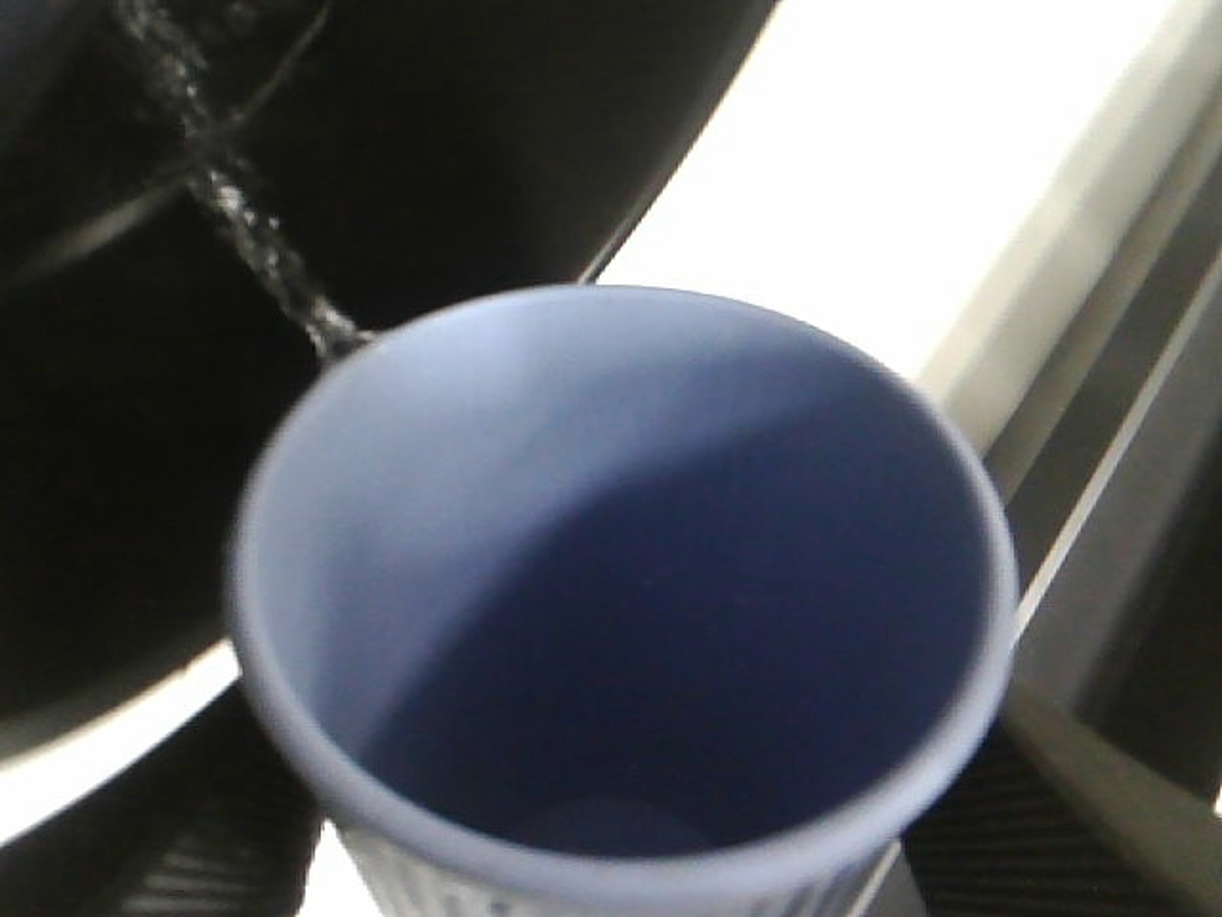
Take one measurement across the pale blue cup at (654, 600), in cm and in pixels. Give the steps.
Physical size ≈ 8.1 cm
Endpoints: (228, 600), (1016, 600)
Apparent size = 1016 − 228 = 788 px
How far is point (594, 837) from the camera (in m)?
0.170
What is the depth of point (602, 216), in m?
0.193
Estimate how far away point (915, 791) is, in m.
0.073
